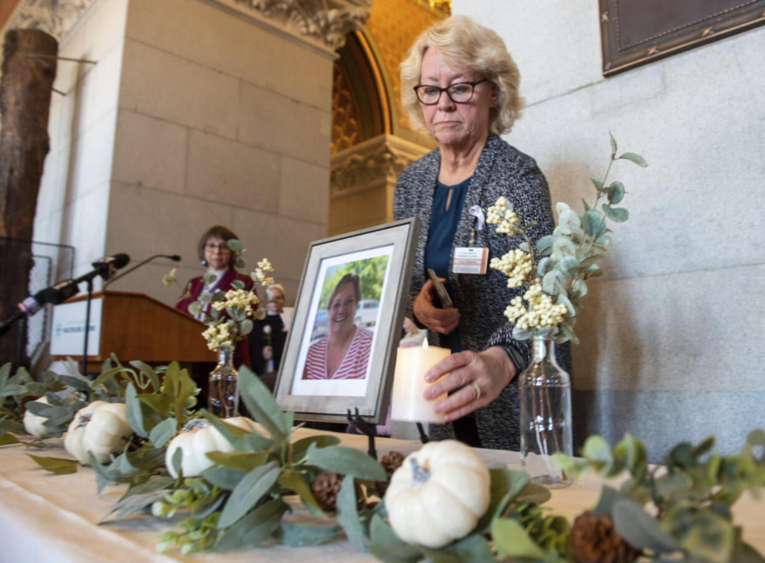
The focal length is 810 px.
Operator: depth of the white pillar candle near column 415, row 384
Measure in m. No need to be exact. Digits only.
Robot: 1.31
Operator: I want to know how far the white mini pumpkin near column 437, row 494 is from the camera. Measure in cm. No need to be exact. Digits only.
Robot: 79
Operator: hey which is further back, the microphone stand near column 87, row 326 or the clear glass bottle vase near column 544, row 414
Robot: microphone stand
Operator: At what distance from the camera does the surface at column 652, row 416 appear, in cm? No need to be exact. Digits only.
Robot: 209
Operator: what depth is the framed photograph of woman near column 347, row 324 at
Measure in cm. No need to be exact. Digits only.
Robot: 134
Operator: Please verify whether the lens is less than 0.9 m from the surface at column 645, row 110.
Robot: Nope.
